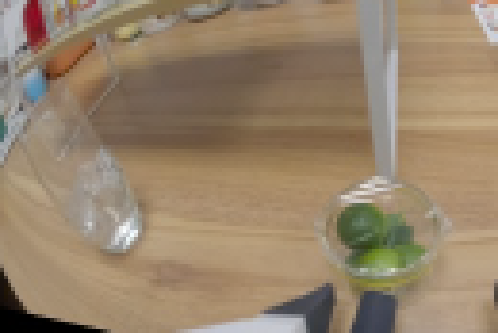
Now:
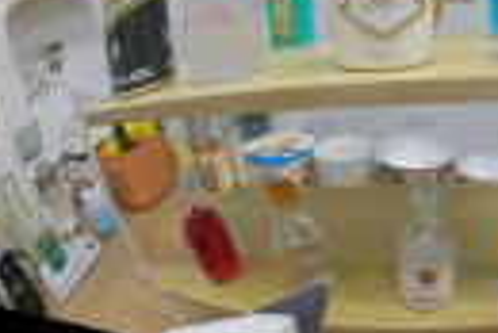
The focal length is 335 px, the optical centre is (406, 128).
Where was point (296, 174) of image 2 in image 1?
hidden
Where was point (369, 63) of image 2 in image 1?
out of view
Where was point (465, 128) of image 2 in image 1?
out of view
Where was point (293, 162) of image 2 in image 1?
out of view
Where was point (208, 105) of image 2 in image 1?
out of view
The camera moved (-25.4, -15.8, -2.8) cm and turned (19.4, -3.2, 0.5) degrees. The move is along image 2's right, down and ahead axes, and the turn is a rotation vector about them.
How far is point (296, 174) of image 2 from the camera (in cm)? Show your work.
Same point in image 1: hidden, so can't triangulate
Depth by eye ≈ 60.2 cm
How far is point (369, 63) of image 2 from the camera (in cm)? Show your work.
Same point in image 1: out of view, so can't triangulate
Depth by eye ≈ 15.3 cm
